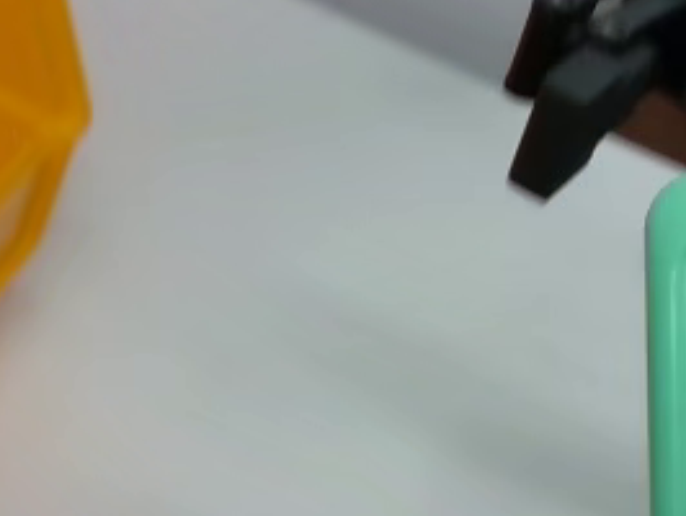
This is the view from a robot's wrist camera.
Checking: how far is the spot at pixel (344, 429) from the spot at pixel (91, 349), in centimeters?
Straight line: 7.5 centimeters.
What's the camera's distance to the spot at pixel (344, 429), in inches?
Its depth is about 17.6 inches.
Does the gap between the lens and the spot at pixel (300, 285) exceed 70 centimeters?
no
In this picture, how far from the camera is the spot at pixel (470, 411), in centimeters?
Estimated at 48.1 centimeters.
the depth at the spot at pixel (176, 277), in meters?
0.481 meters, roughly.
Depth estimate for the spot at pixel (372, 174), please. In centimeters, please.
Somewhere near 59.2 centimeters.
